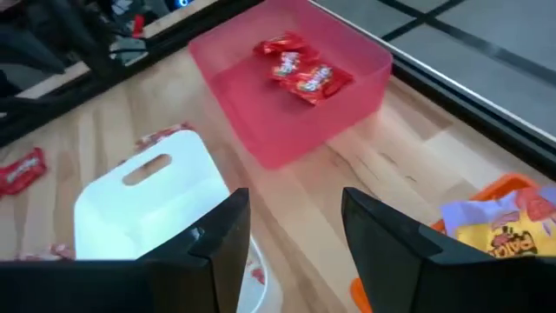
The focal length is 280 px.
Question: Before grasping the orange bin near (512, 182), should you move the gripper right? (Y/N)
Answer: Y

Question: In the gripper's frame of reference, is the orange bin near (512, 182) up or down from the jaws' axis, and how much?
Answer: 3.4cm down

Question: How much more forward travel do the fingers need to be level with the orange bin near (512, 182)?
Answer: 8.9cm

